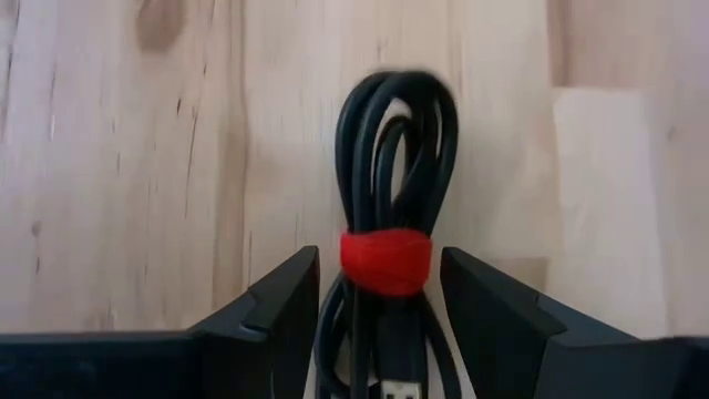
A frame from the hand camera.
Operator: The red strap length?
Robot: I make the red strap about 24 mm.
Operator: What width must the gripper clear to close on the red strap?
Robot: Best guess: 17 mm.
